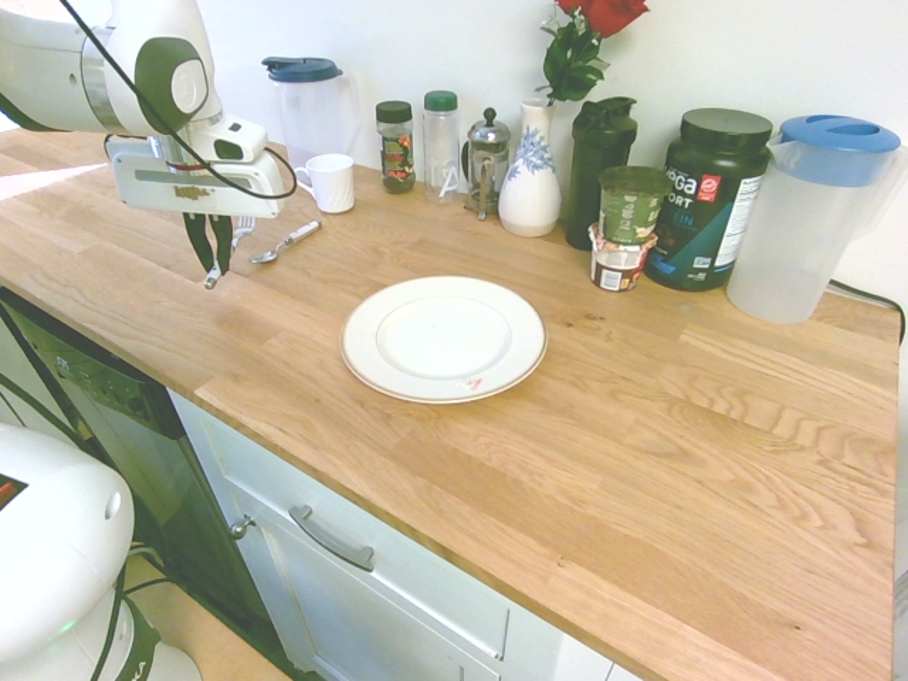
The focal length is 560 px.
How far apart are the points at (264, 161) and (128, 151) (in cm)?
15.7
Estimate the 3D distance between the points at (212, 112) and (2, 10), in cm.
19.2
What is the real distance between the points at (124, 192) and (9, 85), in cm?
20.0
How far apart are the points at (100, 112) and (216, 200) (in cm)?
18.3
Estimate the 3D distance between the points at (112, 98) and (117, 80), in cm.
1.7
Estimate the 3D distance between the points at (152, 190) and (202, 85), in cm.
18.0
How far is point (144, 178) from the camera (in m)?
0.683
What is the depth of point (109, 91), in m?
0.503
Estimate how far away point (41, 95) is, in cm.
50.7
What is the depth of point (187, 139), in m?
0.625
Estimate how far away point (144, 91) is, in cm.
50.6
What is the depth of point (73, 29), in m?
0.505
